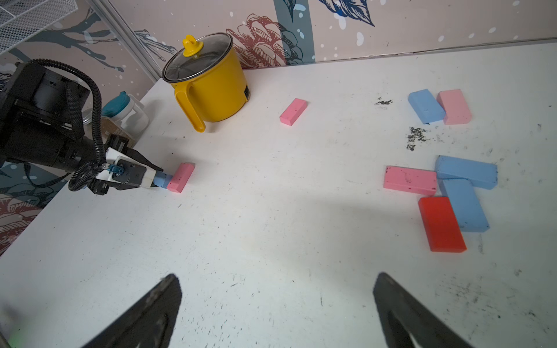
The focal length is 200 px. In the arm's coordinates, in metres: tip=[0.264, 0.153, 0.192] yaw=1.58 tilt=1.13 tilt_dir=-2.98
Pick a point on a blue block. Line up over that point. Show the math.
Blue block: at (457, 189)
Going straight down, the gripper lands at: (321, 311)
Error right in the image ≈ 0.186 m
Error up in the image ≈ 0.118 m
Image right, in the arm's axes = (cos(yaw), sin(yaw)) = (cos(1.58), sin(1.58)) = (-0.009, 1.000)
Image up, in the arm's axes = (-sin(yaw), cos(yaw)) = (-1.000, -0.009)
Move = error right · image right + error up · image up = 0.186 · (-0.009, 1.000) + 0.118 · (-1.000, -0.009) = (-0.120, 0.185) m
New position = tip + move = (0.264, 0.153) + (-0.120, 0.185) = (0.144, 0.338) m
Length of the move = √((-0.120)² + 0.185²) = 0.221 m
Lined up before moving (within 0.02 m)? 0.221 ≥ 0.02, so no
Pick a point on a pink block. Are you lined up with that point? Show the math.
Pink block: at (403, 179)
Going straight down, the gripper lands at: (321, 311)
Error right in the image ≈ 0.132 m
Error up in the image ≈ 0.142 m
Image right, in the arm's axes = (cos(yaw), sin(yaw)) = (cos(1.58), sin(1.58)) = (-0.009, 1.000)
Image up, in the arm's axes = (-sin(yaw), cos(yaw)) = (-1.000, -0.009)
Move = error right · image right + error up · image up = 0.132 · (-0.009, 1.000) + 0.142 · (-1.000, -0.009) = (-0.143, 0.131) m
New position = tip + move = (0.264, 0.153) + (-0.143, 0.131) = (0.121, 0.284) m
Length of the move = √((-0.143)² + 0.131²) = 0.194 m
Lined up (within 0.02 m)? 0.194 ≥ 0.02, so no
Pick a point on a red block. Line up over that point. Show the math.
Red block: at (445, 239)
Going straight down, the gripper lands at: (321, 311)
Error right in the image ≈ 0.151 m
Error up in the image ≈ 0.063 m
Image right, in the arm's axes = (cos(yaw), sin(yaw)) = (cos(1.58), sin(1.58)) = (-0.009, 1.000)
Image up, in the arm's axes = (-sin(yaw), cos(yaw)) = (-1.000, -0.009)
Move = error right · image right + error up · image up = 0.151 · (-0.009, 1.000) + 0.063 · (-1.000, -0.009) = (-0.064, 0.150) m
New position = tip + move = (0.264, 0.153) + (-0.064, 0.150) = (0.200, 0.303) m
Length of the move = √((-0.064)² + 0.150²) = 0.163 m
Lined up before moving (within 0.02 m)? 0.163 ≥ 0.02, so no
